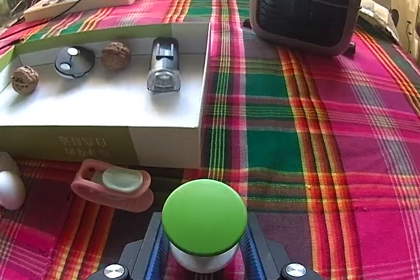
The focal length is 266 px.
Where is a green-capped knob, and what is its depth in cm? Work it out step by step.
Pixel: (203, 222)
Edge pixels: (163, 207), (239, 242)
Size in pixels = √((239 − 163)² + (242 − 207)²) = 84 px
Actual size ≈ 3.2 cm
Depth = focal length × actual size ÷ size in pixels = 266 × 3.2 ÷ 84 = 10.1 cm
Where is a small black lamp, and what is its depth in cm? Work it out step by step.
Pixel: (166, 63)
Edge pixels: (151, 64), (179, 64)
Size in pixels = 179 − 151 = 28 px
Actual size ≈ 2.2 cm
Depth = focal length × actual size ÷ size in pixels = 266 × 2.2 ÷ 28 = 20.9 cm
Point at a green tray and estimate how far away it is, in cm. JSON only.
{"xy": [82, 147], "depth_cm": 15.3}
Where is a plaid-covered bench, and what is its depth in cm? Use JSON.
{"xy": [354, 140], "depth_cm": 17.6}
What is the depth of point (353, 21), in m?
0.208
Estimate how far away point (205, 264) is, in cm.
10.9
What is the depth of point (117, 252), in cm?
13.0
